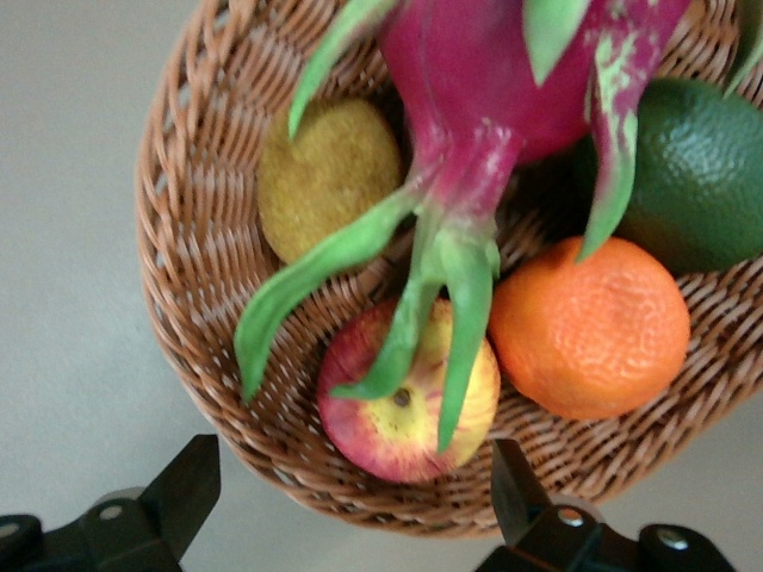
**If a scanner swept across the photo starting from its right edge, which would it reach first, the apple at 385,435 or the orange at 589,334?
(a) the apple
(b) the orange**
(b) the orange

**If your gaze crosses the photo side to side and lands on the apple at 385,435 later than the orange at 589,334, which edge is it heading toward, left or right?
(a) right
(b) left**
(b) left

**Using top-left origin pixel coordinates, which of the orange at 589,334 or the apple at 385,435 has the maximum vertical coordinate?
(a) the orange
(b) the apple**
(b) the apple

